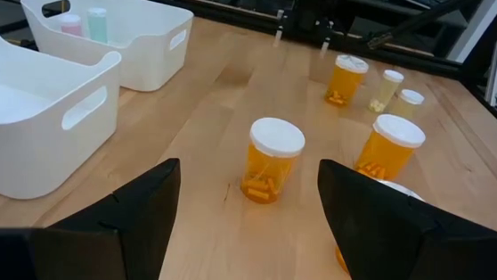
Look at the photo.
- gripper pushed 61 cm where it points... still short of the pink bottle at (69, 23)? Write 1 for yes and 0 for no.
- 0
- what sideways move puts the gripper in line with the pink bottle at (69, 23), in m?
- 0.210 m left
